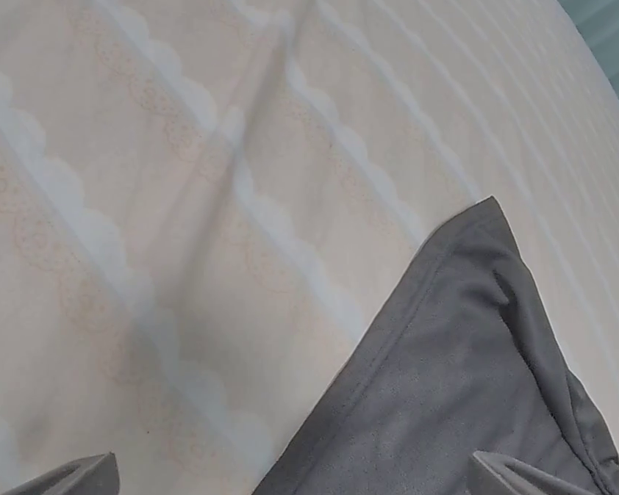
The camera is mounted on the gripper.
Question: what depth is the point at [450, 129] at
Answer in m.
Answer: Approx. 0.280 meters.

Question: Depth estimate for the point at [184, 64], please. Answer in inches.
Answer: Approx. 6.9 inches.

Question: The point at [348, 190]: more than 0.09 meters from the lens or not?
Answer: Yes.

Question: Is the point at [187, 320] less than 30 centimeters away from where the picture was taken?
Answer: Yes.

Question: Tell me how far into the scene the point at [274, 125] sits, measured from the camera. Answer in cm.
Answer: Approx. 19.4 centimeters.

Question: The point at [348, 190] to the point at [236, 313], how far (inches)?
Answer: Approx. 3.7 inches.

